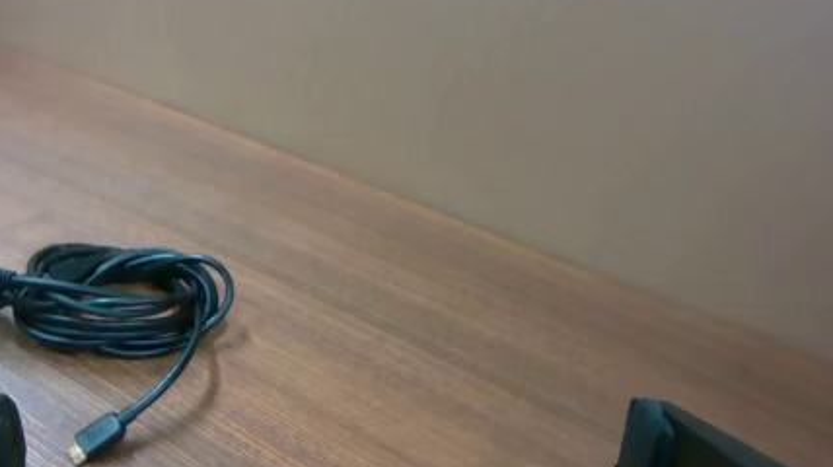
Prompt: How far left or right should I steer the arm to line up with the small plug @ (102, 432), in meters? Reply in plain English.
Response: The left/right displacement of the small plug @ (102, 432) relative to the tool tip is 0.113 meters left.

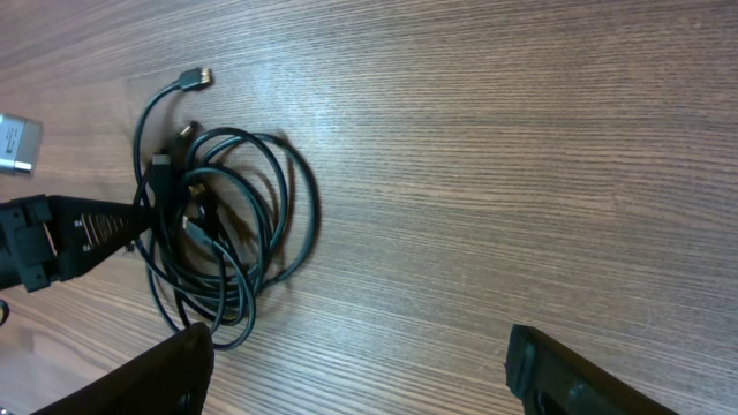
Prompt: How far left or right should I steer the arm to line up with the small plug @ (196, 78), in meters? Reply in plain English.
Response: The left/right displacement of the small plug @ (196, 78) relative to the tool tip is 0.142 meters left.

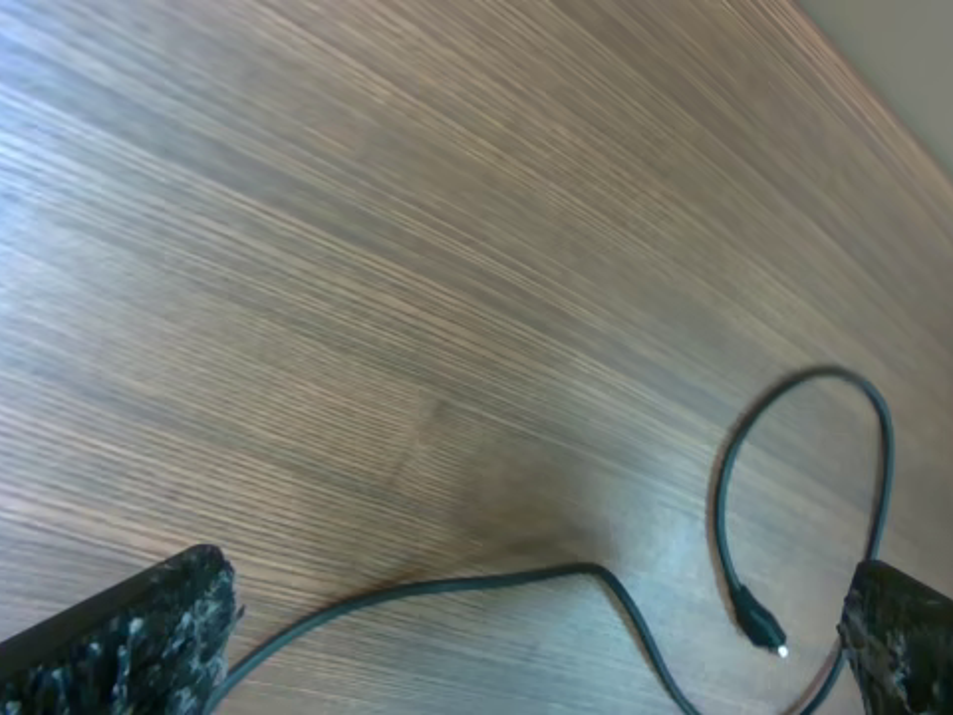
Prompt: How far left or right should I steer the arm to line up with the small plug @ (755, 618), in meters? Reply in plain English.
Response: The left/right displacement of the small plug @ (755, 618) relative to the tool tip is 0.124 meters right.

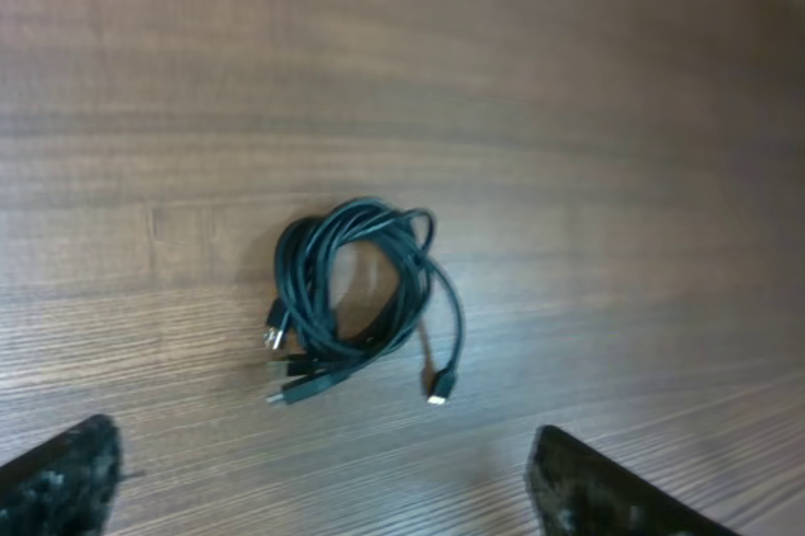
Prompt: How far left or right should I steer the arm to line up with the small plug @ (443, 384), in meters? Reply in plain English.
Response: The left/right displacement of the small plug @ (443, 384) relative to the tool tip is 0.084 meters right.

